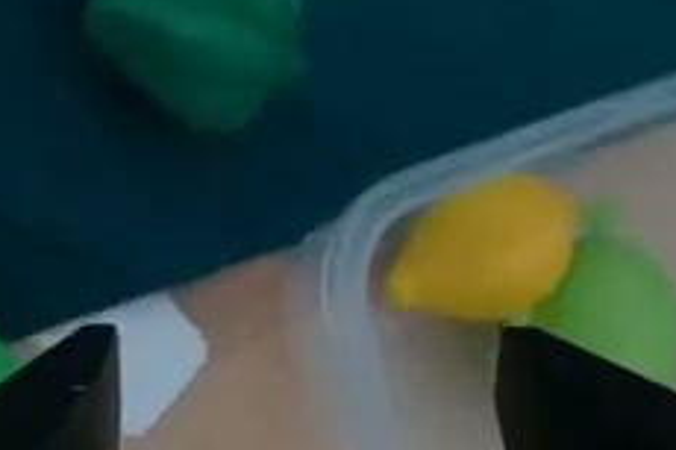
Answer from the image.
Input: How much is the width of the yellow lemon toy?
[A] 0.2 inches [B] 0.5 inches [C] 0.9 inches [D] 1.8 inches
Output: [D]
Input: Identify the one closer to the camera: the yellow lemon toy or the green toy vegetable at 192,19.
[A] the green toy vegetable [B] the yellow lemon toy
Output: [A]
